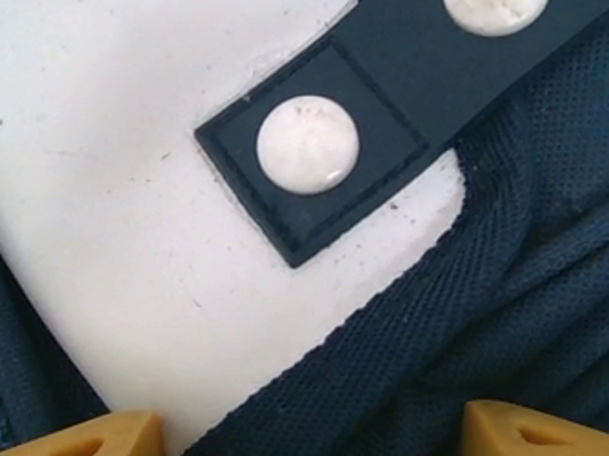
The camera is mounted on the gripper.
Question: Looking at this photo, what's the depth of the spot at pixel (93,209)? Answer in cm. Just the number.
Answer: 9.7

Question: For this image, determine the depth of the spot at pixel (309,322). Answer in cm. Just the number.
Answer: 9.2

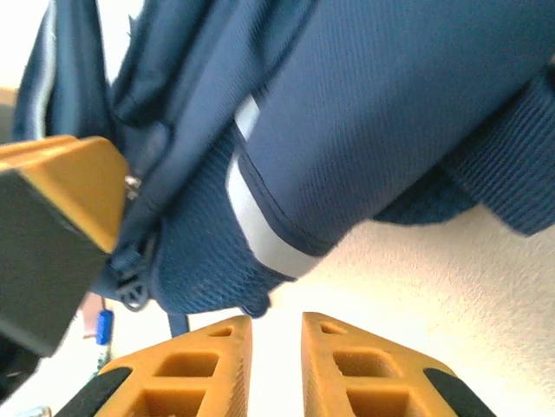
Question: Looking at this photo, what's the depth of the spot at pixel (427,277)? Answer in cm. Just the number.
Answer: 11.1

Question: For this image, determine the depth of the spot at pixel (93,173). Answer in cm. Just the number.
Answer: 11.2

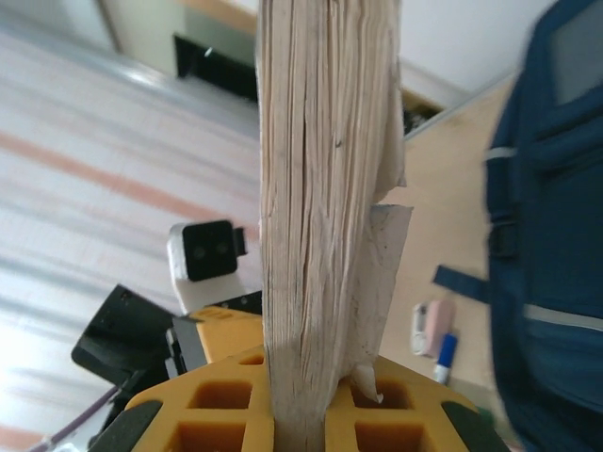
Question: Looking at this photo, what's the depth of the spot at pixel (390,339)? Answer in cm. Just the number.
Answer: 52.5

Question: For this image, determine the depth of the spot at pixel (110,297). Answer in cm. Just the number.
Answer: 29.1

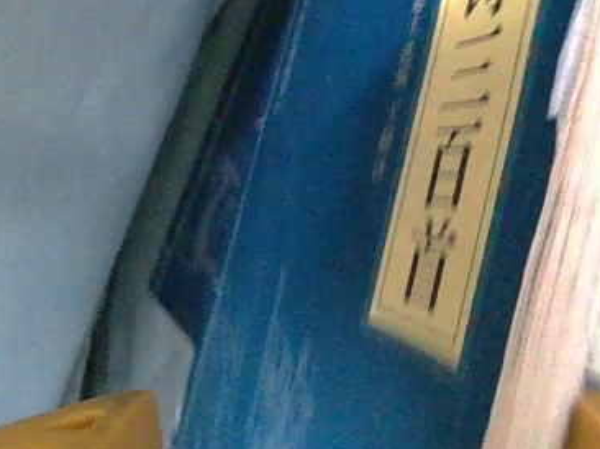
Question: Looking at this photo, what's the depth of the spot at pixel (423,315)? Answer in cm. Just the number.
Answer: 10.8

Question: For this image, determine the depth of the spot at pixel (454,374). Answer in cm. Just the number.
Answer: 9.9

